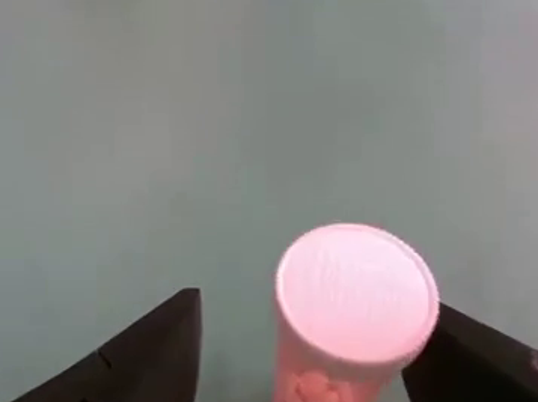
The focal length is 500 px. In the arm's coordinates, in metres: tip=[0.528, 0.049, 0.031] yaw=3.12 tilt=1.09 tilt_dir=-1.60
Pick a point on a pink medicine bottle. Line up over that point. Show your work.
Pink medicine bottle: at (356, 339)
Spot straight below the gripper: (310, 318)
Error right in the picture ≈ 0.001 m
Error up in the picture ≈ -0.023 m
Picture right, in the arm's axes = (cos(yaw), sin(yaw)) = (cos(3.12), sin(3.12)) = (-1.000, 0.022)
Picture up, in the arm's axes = (-sin(yaw), cos(yaw)) = (-0.022, -1.000)
Move = error right × picture right + error up × picture up = 0.001 × (-1.000, 0.022) + (-0.023) × (-0.022, -1.000) = (0.000, 0.023) m
New position = tip + move = (0.528, 0.049) + (0.000, 0.023) = (0.528, 0.072) m
Length of the move = √(0.000² + 0.023²) = 0.023 m
Lined up before moving (within 0.02 m)? 0.023 ≥ 0.02, so no
